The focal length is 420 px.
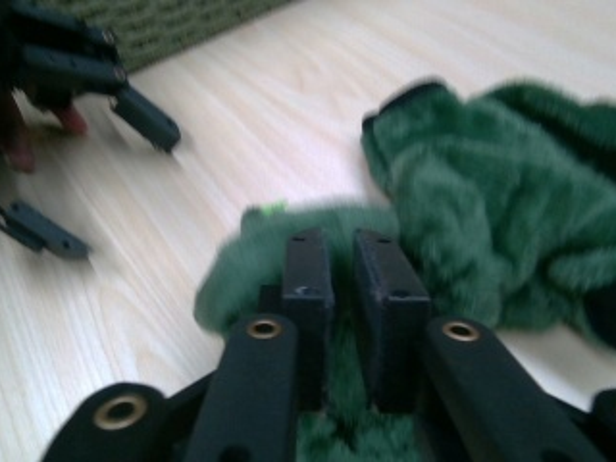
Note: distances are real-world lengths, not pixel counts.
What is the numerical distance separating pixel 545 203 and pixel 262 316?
135mm

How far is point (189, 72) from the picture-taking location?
0.302 meters

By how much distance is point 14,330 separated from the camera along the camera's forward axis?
0.198m

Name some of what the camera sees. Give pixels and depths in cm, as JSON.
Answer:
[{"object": "green plush cloth", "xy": [513, 210], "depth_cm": 16.7}]

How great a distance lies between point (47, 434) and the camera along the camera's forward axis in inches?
6.72

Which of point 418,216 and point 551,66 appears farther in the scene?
point 551,66

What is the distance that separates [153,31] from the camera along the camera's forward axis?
0.290 meters

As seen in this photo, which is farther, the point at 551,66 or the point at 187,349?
the point at 551,66

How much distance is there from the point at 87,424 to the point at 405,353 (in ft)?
0.165

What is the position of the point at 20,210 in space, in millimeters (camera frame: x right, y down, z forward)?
(-132, -9, 186)

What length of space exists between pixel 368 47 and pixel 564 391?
247 millimetres

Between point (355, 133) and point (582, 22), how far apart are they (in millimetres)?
199

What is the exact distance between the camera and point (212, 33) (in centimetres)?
31.8

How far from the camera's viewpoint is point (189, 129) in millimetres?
268

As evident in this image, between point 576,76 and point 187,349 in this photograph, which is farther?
point 576,76

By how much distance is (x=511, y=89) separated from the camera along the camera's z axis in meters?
0.236

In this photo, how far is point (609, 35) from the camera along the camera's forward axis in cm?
29.6

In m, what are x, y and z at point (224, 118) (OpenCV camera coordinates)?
(-0.055, -0.074, 0.272)
